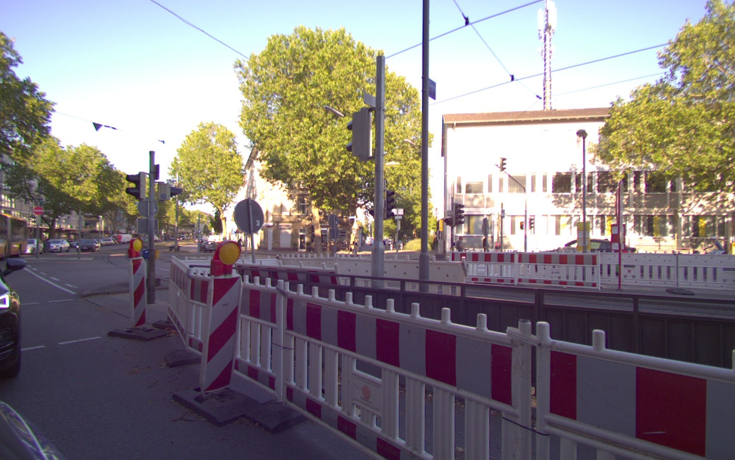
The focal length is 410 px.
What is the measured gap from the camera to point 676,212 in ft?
110

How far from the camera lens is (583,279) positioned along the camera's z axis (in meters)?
12.6

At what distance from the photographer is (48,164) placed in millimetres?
60630

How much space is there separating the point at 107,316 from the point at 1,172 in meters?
76.8

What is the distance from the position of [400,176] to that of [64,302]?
37555 mm

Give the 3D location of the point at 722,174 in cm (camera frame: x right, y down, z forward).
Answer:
(2428, -366, 2872)

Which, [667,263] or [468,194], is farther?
[468,194]

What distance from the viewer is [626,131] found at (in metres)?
26.4

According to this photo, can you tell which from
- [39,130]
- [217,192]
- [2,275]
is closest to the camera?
[2,275]

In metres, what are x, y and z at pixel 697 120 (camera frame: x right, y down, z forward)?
(19.82, -6.38, 25.20)

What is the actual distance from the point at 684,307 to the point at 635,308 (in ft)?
3.28

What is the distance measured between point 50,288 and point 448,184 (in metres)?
31.9

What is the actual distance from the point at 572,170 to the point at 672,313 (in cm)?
3115

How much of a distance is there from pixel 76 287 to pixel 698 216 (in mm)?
43918

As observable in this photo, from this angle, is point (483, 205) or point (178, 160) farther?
point (178, 160)

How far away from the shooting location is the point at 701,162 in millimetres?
24477

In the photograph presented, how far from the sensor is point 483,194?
38.0m

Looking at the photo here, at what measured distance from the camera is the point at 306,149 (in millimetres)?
35011

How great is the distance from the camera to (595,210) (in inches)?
1430

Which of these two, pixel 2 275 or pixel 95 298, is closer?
pixel 2 275

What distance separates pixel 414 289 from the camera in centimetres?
632

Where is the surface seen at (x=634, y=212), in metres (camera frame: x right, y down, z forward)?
(22.98, -1.47, 35.91)

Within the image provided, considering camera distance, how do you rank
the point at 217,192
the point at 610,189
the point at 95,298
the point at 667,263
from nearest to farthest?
1. the point at 95,298
2. the point at 667,263
3. the point at 610,189
4. the point at 217,192
